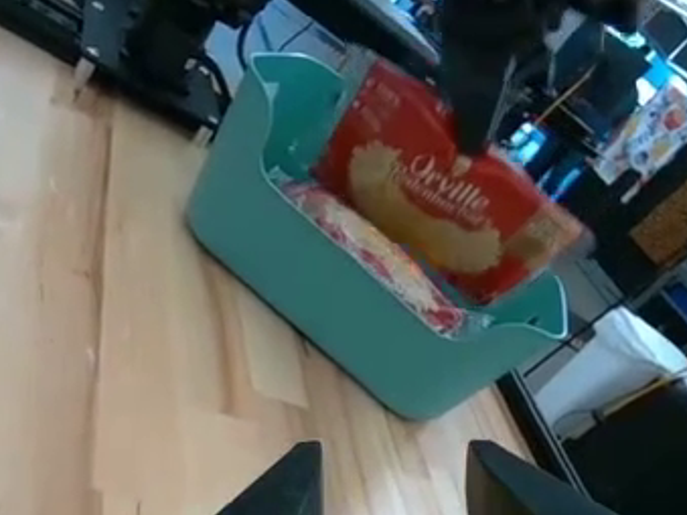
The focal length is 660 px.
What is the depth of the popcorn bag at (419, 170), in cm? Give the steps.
Physical size ≈ 16.3 cm
Edges: (345, 111), (543, 269)
Size in pixels = √((543 - 345)² + (269 - 111)²) = 253 px
Depth = focal length · physical size / size in pixels = 660 · 16.3 / 253 = 42.5 cm
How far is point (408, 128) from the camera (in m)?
0.41
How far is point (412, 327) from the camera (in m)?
0.43
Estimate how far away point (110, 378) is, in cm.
32.1
